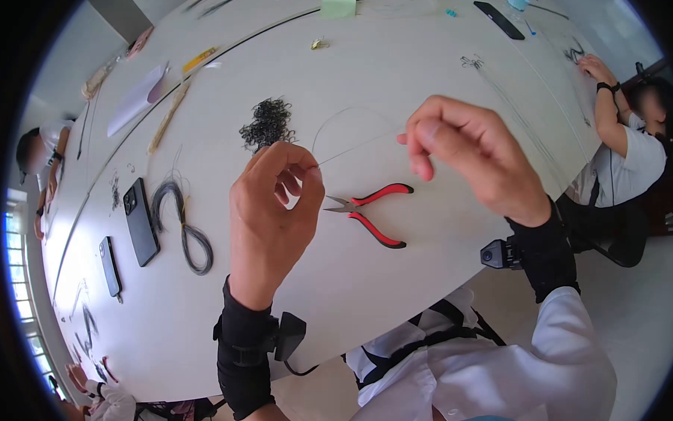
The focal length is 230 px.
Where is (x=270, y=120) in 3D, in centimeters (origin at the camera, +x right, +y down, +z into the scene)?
(-10.3, -13.8, 32.2)

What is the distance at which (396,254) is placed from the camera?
29.6 cm

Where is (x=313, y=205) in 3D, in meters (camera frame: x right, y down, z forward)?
(-0.019, -0.004, 0.190)

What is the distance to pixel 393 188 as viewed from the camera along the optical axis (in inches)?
11.68

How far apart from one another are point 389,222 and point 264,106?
263mm

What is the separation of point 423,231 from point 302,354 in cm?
25.5

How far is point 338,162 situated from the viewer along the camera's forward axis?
30.8 cm

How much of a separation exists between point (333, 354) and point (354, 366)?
0.643 ft

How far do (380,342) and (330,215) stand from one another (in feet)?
1.01

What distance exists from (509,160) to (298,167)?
0.579 ft

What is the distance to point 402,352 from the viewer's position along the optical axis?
35.6 cm

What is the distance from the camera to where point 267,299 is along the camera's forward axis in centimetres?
17.8

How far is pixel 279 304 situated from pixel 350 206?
0.574 feet

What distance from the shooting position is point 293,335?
0.22m

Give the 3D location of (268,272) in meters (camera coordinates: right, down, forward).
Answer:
(-0.054, 0.048, 0.169)

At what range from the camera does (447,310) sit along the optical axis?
411 mm

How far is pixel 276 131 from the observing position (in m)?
0.32

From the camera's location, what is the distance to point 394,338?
0.40 m
